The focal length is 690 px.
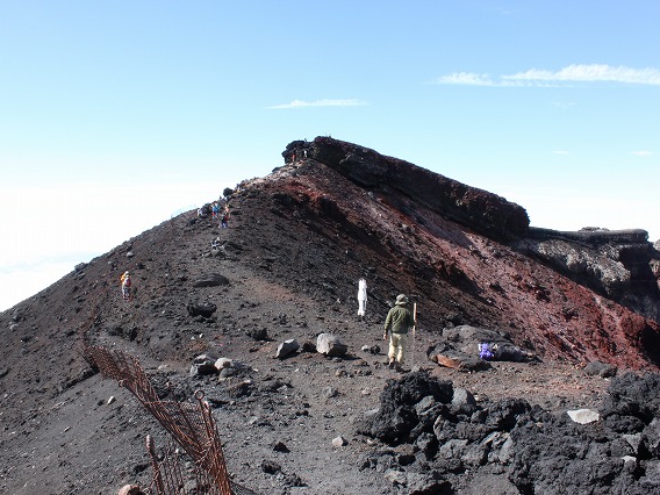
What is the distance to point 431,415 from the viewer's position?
8338 mm

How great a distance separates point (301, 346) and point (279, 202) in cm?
1408

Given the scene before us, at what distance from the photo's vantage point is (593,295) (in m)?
37.8

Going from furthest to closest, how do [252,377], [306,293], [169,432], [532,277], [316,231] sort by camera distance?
[532,277] → [316,231] → [306,293] → [252,377] → [169,432]

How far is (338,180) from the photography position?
33563 millimetres

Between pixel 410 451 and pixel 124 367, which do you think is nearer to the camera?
pixel 410 451

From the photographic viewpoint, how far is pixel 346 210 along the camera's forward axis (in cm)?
3039

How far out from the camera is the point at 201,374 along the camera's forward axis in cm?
1160

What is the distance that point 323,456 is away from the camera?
8211 millimetres

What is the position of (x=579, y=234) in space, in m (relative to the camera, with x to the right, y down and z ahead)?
(15.66, -0.84, 43.31)

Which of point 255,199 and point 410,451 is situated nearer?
point 410,451

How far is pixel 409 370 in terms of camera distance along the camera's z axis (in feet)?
39.0

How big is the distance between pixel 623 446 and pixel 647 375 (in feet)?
5.35

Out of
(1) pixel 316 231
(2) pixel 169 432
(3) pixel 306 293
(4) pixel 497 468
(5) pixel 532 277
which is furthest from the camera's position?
(5) pixel 532 277

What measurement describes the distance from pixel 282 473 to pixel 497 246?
31.3m

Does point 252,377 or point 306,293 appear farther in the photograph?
point 306,293

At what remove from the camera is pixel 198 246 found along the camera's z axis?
71.2 feet

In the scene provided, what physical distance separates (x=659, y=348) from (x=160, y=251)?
2478 centimetres

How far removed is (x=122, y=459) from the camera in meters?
9.01

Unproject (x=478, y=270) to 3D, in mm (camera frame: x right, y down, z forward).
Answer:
(7307, 1117, 33981)

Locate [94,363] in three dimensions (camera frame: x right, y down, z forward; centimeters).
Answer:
(-504, 248, 1475)

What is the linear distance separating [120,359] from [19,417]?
11.1 ft

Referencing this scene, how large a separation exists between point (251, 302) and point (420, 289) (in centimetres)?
1066
